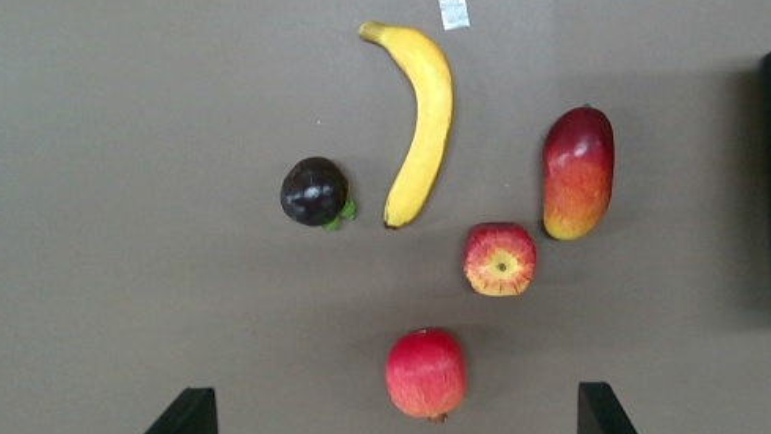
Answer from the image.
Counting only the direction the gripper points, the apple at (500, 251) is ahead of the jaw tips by 14.5 inches.
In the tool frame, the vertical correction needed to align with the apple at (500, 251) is 1.7 inches down.
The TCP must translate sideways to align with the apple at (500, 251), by 2.5 inches right.
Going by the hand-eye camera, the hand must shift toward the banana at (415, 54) up.
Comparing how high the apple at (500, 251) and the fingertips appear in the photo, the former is higher.
